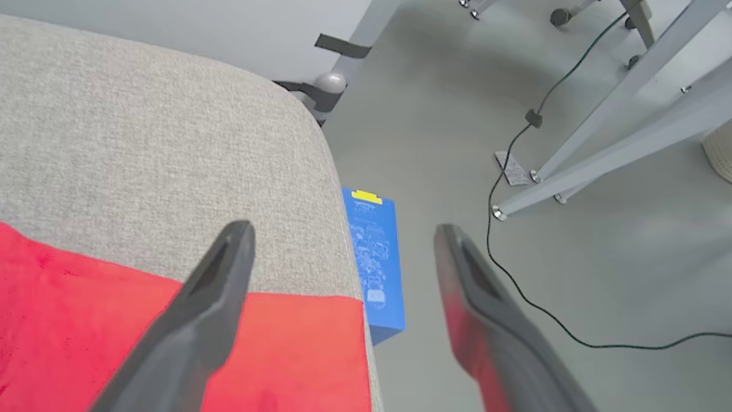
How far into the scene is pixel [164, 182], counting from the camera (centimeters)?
26.4 cm
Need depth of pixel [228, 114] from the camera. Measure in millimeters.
320 mm
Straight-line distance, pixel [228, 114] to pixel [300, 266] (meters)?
0.123 m
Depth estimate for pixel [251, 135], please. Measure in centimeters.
32.3 cm
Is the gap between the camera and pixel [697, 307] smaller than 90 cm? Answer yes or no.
no
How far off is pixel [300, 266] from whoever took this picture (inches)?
11.4 in
